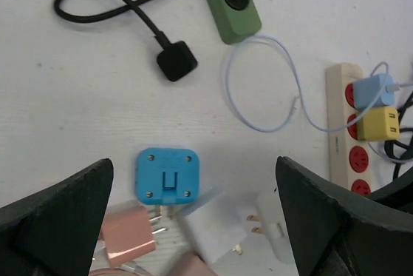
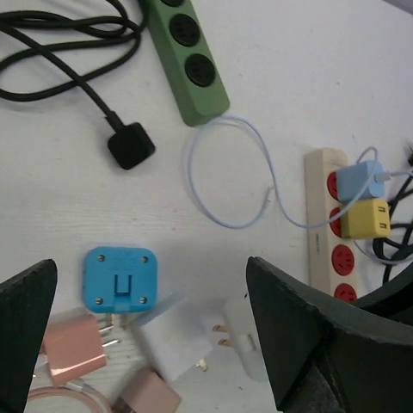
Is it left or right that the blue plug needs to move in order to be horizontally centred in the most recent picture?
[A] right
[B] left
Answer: B
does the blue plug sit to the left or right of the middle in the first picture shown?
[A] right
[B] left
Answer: A
